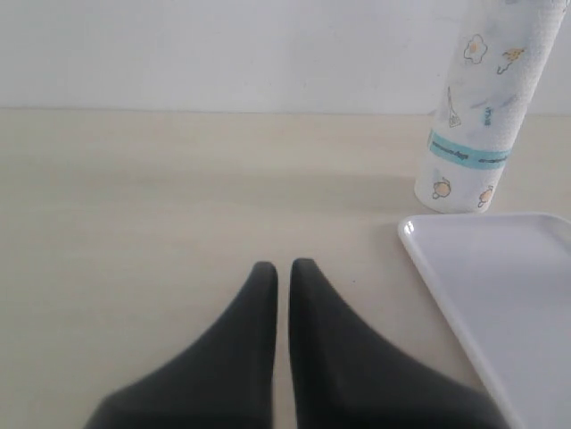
Input: In this picture, how far from the camera is the tray at x=499, y=304?
Output: around 0.354 meters
Input: From the camera, how far is the paper towel roll at x=482, y=116?
Output: around 0.418 meters
Input: What's the depth of the spot at pixel x=310, y=103 in this frame?
Output: around 0.677 meters
